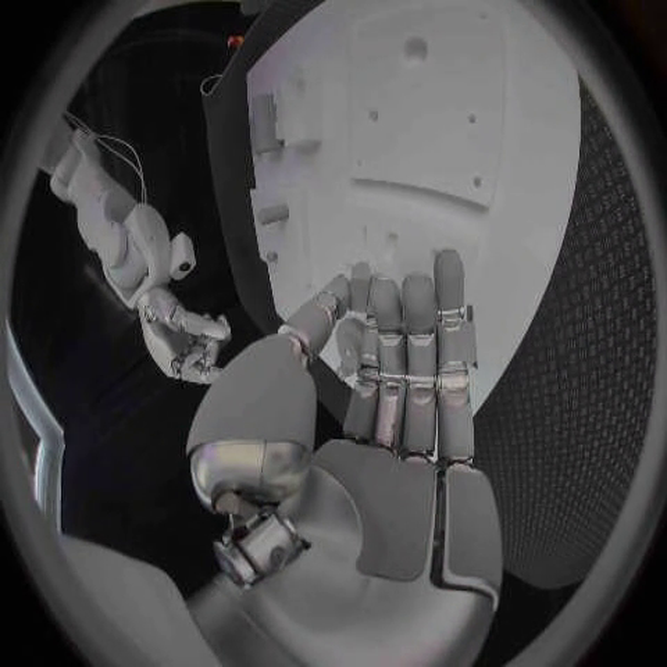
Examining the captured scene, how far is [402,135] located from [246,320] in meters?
1.235

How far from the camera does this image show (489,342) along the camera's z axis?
0.111m

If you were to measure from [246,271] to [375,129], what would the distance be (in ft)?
1.544

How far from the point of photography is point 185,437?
658 millimetres

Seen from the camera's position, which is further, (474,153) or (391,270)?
(391,270)

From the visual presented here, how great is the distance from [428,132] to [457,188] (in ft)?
0.111

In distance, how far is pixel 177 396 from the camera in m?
0.803

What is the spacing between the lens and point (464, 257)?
106 mm

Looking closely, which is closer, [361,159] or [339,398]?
[361,159]

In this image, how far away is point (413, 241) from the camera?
0.124 m

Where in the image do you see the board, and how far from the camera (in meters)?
(432, 154), 0.089 meters

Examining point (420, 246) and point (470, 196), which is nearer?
point (470, 196)

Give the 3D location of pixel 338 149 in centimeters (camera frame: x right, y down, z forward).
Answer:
(0.1, -13.1, 13.9)

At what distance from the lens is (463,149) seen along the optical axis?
0.075 meters

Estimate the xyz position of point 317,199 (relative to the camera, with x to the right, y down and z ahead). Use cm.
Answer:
(-2.1, -11.4, 18.2)

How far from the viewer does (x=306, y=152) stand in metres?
0.164

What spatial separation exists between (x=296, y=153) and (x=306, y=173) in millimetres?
26

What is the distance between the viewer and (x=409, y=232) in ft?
0.408
